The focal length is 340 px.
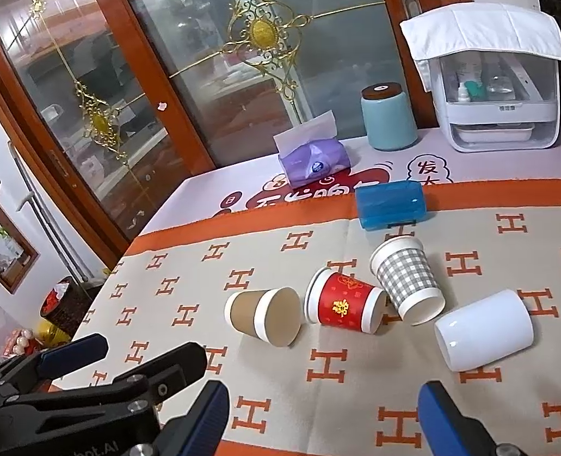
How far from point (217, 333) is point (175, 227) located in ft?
1.348

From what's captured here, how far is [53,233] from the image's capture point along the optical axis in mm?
1389

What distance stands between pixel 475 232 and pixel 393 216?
12.6cm

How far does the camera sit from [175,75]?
857mm

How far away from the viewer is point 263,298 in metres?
0.385

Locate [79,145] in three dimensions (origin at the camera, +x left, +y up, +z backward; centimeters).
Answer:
(91.4, 41.8, -129.0)

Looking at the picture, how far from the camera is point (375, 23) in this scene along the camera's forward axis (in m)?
0.651

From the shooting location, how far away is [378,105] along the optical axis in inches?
24.94

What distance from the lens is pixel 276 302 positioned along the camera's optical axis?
0.382 metres

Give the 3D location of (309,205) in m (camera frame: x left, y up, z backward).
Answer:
(-0.054, 0.043, -0.631)

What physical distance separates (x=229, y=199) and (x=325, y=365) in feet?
1.723

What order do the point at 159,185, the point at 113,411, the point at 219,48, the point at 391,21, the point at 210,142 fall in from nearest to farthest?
the point at 113,411, the point at 391,21, the point at 219,48, the point at 210,142, the point at 159,185

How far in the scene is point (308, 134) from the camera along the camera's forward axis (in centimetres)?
66.2

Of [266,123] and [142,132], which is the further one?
[142,132]

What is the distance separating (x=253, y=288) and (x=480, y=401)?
360 mm

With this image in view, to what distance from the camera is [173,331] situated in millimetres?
507

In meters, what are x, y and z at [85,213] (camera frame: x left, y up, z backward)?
(0.903, 0.113, -1.362)

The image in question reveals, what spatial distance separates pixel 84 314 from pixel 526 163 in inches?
71.56

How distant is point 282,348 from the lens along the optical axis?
15.70 inches

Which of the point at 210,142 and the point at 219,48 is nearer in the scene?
the point at 219,48

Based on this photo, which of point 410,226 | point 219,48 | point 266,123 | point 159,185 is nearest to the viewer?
point 410,226

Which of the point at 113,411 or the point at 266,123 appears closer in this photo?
the point at 113,411

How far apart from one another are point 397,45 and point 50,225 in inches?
63.12
